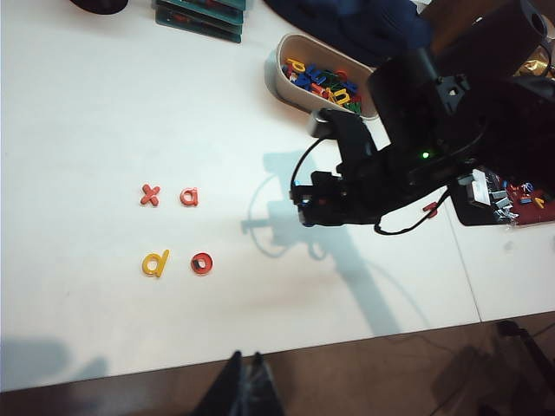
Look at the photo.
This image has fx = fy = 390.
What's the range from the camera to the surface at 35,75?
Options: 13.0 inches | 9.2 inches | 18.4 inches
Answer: 18.4 inches
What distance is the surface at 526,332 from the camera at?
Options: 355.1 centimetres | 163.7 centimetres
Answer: 163.7 centimetres
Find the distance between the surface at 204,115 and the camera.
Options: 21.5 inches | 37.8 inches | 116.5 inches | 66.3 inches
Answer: 21.5 inches
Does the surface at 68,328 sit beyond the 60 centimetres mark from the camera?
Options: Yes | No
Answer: No
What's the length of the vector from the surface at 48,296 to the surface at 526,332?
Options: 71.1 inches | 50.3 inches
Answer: 71.1 inches
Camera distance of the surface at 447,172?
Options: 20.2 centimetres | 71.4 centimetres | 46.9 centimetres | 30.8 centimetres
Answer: 30.8 centimetres
